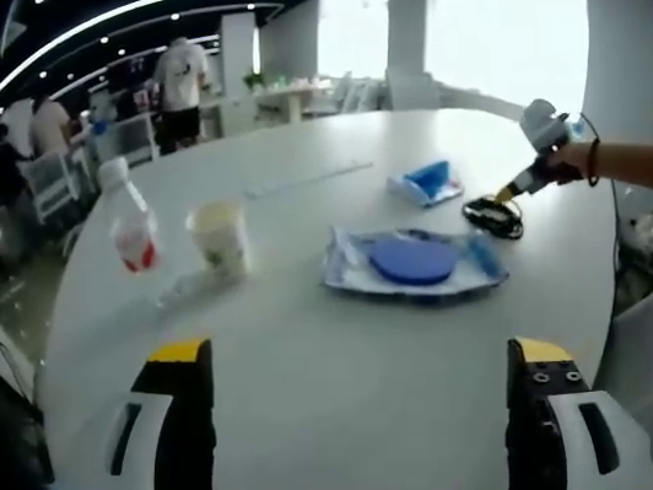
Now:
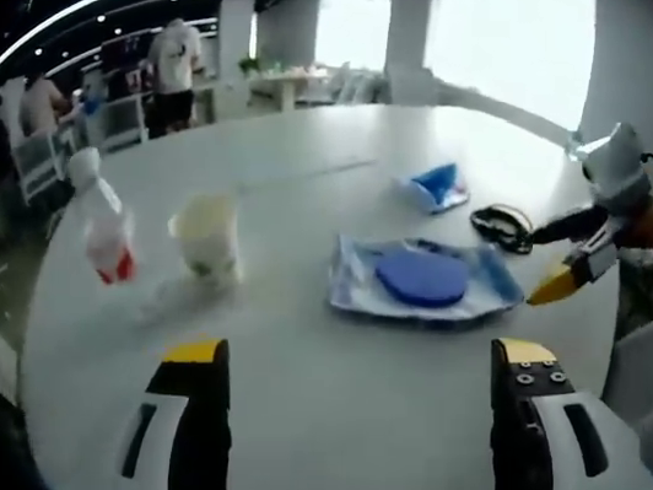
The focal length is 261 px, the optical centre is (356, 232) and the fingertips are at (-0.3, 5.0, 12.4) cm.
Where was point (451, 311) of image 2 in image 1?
[438, 288]
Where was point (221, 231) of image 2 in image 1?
[231, 224]
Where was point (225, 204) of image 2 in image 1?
[234, 203]
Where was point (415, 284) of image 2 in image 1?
[404, 266]
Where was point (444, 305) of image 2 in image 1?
[432, 283]
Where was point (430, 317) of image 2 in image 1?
[416, 293]
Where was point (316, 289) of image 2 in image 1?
[315, 274]
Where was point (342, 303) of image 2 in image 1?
[335, 283]
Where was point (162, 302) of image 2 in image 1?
[180, 292]
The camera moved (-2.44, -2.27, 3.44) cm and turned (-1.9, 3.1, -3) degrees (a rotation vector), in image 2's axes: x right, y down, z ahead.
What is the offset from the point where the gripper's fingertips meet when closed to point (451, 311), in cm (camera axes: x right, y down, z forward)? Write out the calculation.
In image 1: (438, 288)
Lens distortion: too large to triangulate
Depth ≈ 23.8 cm
Right of the camera ≈ 9.3 cm
Down from the camera ≈ 7.8 cm
From the fingertips = (right, down, depth) - fingertips = (9.3, 7.8, 23.8) - (-0.3, 5.0, 12.4) = (9.6, 2.8, 11.4) cm
If I closed now, would that point be between the fingertips? no
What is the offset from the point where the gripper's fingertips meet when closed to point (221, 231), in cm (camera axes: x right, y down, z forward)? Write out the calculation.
In image 1: (231, 224)
Lens distortion: too large to triangulate
Depth ≈ 20.1 cm
Right of the camera ≈ -11.5 cm
Down from the camera ≈ -0.1 cm
From the fingertips = (right, down, depth) - fingertips = (-11.5, -0.1, 20.1) - (-0.3, 5.0, 12.4) = (-11.2, -5.1, 7.7) cm
If I closed now, would that point be between the fingertips? no
